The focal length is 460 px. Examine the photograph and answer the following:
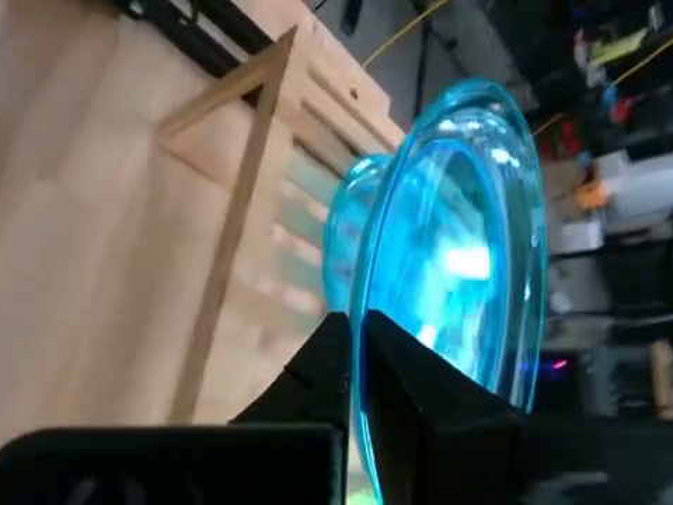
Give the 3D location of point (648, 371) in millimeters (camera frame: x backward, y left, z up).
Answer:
(-3016, -2002, -764)

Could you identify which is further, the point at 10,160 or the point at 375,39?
the point at 375,39

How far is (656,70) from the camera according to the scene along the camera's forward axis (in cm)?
298.1

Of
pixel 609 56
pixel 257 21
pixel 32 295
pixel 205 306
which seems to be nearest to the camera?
pixel 205 306

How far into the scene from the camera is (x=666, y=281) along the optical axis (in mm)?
3457

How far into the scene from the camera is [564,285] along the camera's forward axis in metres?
3.94

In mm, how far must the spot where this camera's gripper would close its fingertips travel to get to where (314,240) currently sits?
141

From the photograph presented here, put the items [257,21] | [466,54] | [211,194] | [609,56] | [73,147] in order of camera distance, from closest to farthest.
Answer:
[73,147] → [211,194] → [257,21] → [609,56] → [466,54]

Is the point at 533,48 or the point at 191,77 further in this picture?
the point at 533,48

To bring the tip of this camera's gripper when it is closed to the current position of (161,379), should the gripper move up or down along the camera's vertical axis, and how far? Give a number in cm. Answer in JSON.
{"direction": "down", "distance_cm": 7.8}

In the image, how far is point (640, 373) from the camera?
3040 millimetres

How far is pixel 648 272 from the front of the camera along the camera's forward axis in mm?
3513

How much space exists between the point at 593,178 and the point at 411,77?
2.12 m

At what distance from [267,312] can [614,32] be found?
2.46m

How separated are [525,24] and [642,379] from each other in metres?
2.68

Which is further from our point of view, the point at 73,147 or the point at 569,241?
the point at 569,241

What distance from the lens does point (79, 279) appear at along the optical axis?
307 mm

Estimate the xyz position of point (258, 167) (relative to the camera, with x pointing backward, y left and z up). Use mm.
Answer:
(-225, 39, 42)

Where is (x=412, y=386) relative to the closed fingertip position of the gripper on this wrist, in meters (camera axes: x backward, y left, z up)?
(0.040, -0.006, -0.001)

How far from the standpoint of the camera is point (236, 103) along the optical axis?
0.45 metres

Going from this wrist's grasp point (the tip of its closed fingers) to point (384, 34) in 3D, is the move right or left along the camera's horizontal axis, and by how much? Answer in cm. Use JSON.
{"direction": "right", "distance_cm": 25.2}

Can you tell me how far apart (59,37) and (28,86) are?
0.161ft

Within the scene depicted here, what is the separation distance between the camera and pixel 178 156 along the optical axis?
38.5cm

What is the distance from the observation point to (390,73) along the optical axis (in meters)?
2.44

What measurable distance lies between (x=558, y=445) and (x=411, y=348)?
48 mm

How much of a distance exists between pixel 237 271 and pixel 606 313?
159.76 inches

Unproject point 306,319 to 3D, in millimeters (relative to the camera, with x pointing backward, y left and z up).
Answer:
(-233, 16, -34)
